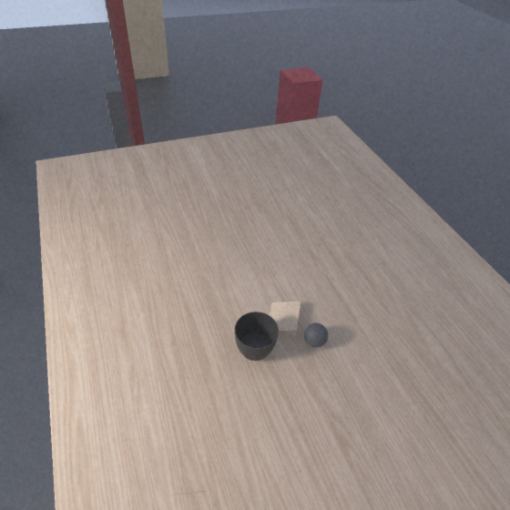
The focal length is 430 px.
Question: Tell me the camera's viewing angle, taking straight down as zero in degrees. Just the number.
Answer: 44

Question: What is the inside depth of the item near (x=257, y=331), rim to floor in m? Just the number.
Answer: 0.05

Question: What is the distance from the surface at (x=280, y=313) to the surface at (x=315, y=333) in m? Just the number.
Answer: 0.09

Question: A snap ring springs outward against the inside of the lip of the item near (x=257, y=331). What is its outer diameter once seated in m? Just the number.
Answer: 0.07

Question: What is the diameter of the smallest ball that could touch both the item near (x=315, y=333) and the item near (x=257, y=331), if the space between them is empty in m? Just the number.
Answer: 0.05

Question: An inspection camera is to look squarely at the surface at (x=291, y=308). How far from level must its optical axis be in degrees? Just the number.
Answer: 71

